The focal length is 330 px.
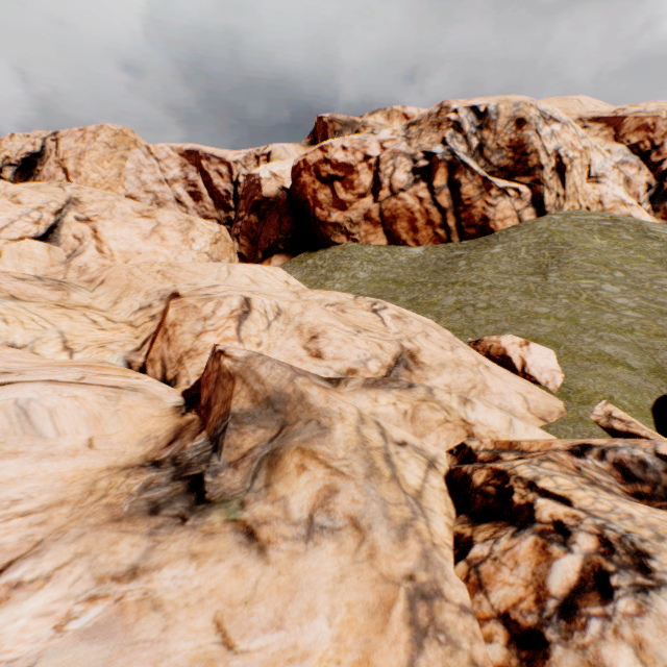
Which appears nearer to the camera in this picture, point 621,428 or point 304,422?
point 304,422

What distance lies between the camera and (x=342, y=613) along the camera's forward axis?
141 inches

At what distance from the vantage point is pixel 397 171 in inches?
1329

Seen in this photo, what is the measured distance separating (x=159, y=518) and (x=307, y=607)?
2644mm

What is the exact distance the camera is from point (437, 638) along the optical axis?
3316 millimetres

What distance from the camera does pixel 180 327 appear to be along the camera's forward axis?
428 inches

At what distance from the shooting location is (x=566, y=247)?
83.8 ft

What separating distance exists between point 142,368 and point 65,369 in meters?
2.15

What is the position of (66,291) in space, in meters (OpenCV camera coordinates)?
(-13.93, -2.20, 17.38)

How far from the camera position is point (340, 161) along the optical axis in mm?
35406

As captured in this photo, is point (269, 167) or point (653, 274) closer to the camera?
point (653, 274)

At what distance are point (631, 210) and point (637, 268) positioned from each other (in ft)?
86.3

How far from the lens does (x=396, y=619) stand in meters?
3.50

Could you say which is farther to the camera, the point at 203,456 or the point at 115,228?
the point at 115,228

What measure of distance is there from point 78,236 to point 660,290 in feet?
124

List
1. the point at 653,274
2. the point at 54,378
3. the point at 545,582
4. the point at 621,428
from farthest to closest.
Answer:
the point at 653,274 → the point at 621,428 → the point at 54,378 → the point at 545,582

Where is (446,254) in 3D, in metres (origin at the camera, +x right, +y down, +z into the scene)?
(10.44, -7.26, 30.78)

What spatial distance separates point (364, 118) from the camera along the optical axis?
54.8 metres

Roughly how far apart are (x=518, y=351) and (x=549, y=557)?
11085mm

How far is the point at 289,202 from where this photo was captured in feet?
134

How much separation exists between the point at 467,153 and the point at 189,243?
90.9 feet

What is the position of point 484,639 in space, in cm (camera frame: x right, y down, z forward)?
(149, 303, 331)

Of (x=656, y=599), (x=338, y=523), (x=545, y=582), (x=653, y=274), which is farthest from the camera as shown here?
(x=653, y=274)
